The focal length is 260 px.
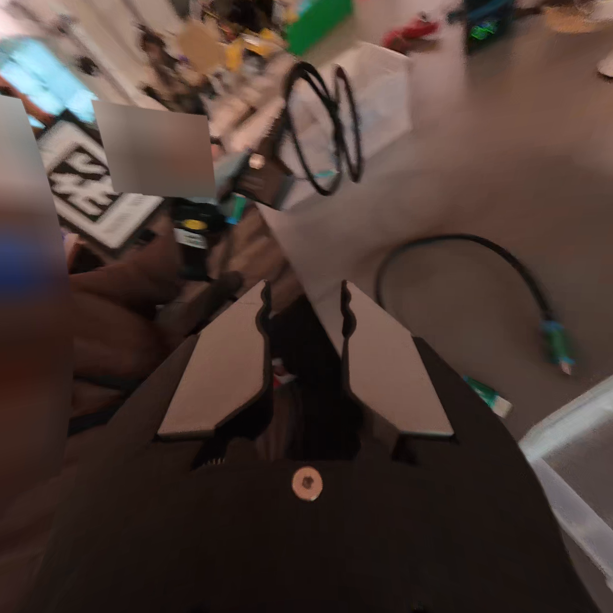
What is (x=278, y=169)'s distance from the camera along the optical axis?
10.06 inches

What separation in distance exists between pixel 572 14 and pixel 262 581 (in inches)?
20.26

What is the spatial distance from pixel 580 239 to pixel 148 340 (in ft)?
1.829

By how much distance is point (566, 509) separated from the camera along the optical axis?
171 mm

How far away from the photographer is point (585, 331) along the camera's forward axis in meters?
0.210

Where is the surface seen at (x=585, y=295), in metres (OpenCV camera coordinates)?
(0.241, -0.009, 0.222)

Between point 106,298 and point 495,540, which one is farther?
point 106,298

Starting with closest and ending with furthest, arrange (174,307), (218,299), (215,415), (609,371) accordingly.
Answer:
(215,415)
(609,371)
(218,299)
(174,307)

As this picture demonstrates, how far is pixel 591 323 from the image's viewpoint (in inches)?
8.31

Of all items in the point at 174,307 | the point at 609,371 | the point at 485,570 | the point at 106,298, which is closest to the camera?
the point at 485,570

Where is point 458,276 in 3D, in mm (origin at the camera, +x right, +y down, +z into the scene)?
(168, -34, 285)

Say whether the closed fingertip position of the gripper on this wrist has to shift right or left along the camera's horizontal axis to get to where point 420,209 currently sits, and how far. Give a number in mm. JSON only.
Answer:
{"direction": "right", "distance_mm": 159}

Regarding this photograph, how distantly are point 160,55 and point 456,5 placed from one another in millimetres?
3878

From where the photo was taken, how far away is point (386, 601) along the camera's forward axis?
1.46 inches

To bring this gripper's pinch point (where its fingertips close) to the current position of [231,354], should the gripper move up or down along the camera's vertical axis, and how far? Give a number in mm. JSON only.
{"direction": "down", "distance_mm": 30}

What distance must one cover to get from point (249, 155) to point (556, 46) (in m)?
0.497

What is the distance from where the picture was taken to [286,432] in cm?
40.8

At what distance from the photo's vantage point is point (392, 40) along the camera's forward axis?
0.624m

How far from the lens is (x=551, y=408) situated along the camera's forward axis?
198 millimetres

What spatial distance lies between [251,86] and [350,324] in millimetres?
1540

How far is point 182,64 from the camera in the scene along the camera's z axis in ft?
9.903

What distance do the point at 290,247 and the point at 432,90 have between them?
0.402 meters

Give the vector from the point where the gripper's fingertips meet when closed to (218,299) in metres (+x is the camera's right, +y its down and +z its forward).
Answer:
(-0.202, -0.003, 0.440)

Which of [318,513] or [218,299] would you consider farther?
[218,299]

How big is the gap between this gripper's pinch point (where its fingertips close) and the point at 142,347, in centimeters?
36.3

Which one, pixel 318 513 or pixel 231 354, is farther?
pixel 231 354

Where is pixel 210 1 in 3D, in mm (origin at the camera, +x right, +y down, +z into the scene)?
(-1282, -4090, 3448)
